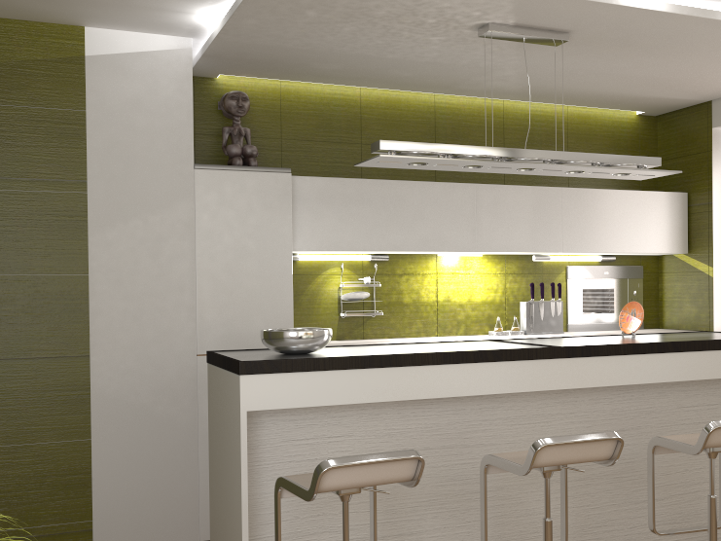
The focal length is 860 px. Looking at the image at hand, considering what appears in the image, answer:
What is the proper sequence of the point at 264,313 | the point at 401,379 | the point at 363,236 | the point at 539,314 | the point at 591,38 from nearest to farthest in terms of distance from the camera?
the point at 401,379, the point at 591,38, the point at 264,313, the point at 363,236, the point at 539,314

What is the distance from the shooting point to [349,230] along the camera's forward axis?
16.8 feet

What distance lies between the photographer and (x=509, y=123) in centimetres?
590

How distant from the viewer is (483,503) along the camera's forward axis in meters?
3.45

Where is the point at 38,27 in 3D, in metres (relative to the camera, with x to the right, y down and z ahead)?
(-1.59, -1.20, 4.41)

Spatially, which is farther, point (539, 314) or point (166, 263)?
point (539, 314)

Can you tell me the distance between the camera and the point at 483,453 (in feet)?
13.0

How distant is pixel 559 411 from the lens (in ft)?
13.5

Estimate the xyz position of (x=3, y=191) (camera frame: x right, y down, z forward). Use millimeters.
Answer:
(-1742, -385, 4331)

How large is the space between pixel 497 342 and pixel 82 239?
2168 millimetres

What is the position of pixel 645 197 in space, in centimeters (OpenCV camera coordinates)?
(197, -51, 589)

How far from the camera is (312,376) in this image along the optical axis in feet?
11.4

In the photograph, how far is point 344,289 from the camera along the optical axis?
5447mm

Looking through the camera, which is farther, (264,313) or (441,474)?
(264,313)

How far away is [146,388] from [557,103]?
333 centimetres

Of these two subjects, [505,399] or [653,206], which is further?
[653,206]

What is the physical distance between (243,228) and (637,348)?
85.3 inches

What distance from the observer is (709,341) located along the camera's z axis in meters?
4.19

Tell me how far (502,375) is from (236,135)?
2.24 meters

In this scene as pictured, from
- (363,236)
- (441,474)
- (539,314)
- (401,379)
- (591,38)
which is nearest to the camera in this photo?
(401,379)

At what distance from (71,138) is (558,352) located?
104 inches

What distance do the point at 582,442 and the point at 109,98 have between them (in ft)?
9.64

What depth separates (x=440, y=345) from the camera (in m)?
4.13
